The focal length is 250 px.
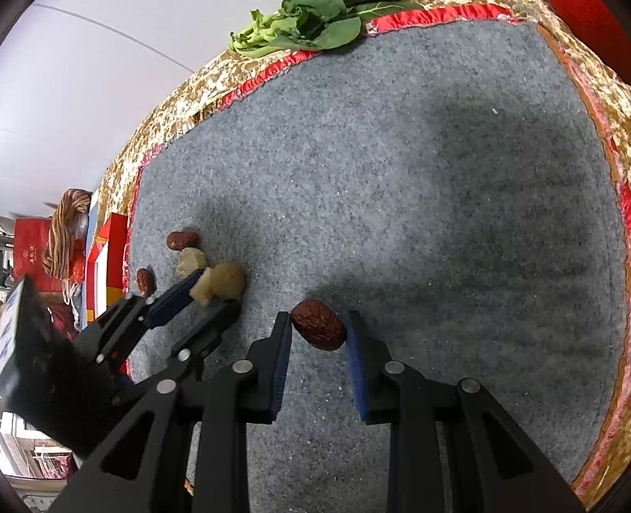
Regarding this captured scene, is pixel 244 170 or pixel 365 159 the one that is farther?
pixel 244 170

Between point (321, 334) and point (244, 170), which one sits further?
point (244, 170)

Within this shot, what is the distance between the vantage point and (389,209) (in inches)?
4.14

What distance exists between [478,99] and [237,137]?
0.503 ft

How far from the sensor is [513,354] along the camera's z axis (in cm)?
7.1

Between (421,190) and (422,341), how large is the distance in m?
0.06

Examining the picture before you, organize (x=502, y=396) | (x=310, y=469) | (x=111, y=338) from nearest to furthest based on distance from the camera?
(x=502, y=396), (x=310, y=469), (x=111, y=338)

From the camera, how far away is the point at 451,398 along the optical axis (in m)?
0.06

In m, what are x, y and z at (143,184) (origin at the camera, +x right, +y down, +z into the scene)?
(-0.205, -0.086, 0.244)

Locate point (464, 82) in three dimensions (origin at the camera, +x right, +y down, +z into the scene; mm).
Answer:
(69, -81, 82)

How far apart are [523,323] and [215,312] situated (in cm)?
15.5

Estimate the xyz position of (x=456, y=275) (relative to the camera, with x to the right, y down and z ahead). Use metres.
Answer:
(0.055, 0.008, 0.089)

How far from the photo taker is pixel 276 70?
0.14 metres

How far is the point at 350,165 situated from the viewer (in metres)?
0.12

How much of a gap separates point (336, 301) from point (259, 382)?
5.5cm

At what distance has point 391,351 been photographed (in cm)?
10.1

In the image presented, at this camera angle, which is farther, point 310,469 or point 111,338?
point 111,338

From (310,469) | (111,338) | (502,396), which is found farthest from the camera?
(111,338)

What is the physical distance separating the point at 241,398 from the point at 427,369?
0.240 feet

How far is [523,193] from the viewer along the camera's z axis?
0.237 feet

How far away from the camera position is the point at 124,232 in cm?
28.5

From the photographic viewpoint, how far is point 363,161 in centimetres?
11.2

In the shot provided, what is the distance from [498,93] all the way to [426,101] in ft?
0.12
